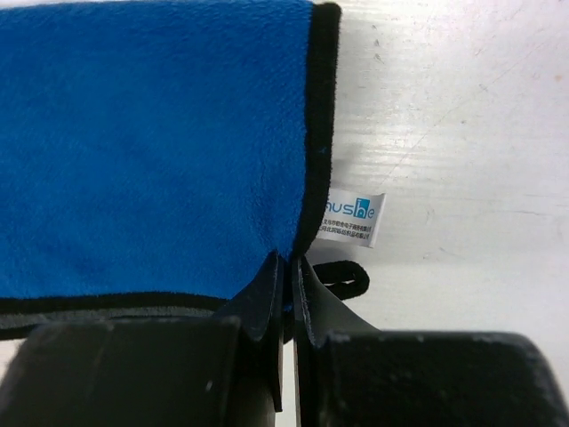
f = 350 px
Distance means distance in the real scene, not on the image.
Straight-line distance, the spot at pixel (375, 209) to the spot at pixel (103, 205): 122 mm.
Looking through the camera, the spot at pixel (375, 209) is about 163 mm away.
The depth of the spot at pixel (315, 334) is 69 mm.
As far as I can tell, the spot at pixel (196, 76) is 129 mm from the camera.
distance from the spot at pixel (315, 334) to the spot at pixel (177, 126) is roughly 104 mm
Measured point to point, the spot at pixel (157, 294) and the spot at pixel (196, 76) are 103 mm apart.
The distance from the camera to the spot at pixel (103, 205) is 153 mm.
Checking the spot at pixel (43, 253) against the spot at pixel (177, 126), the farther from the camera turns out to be the spot at pixel (43, 253).
